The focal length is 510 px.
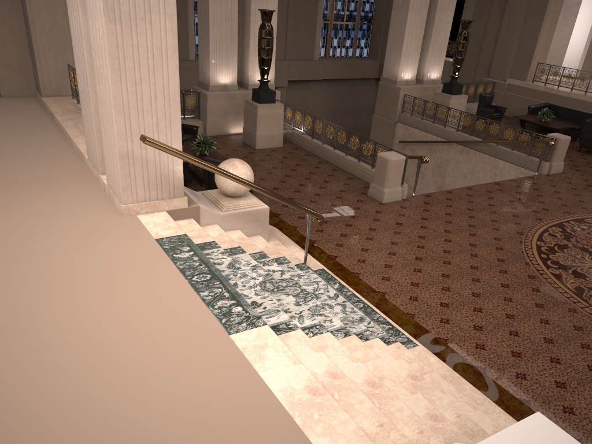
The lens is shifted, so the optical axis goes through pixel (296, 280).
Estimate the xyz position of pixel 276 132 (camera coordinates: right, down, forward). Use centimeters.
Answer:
(-44, -337, 1161)

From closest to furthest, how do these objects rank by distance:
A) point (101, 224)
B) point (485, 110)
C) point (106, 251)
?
1. point (106, 251)
2. point (101, 224)
3. point (485, 110)

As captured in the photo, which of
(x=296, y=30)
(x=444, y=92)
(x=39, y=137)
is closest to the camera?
(x=39, y=137)

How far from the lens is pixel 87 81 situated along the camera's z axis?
5801mm

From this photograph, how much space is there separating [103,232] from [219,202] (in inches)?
65.2

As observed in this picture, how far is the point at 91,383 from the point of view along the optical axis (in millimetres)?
3311

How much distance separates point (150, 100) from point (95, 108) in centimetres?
114

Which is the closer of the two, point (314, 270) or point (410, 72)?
point (314, 270)

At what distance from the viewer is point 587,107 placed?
1481 centimetres

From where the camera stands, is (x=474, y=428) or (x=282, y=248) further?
(x=282, y=248)

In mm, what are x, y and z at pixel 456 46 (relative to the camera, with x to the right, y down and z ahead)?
(4293, -6260, 13631)

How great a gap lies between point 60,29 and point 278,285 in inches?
297

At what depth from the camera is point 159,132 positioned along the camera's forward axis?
5372 millimetres

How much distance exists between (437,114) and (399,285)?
883 centimetres

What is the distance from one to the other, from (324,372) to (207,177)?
5.18 metres

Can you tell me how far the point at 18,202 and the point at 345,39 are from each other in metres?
19.0

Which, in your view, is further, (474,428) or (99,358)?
(474,428)

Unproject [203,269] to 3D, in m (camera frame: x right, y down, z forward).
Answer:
(-0.85, -0.10, 4.71)

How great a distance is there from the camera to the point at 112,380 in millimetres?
3352

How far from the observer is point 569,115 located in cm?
1508

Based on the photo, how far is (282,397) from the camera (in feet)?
10.9

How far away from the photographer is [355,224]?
326 inches

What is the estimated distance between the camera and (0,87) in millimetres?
9867
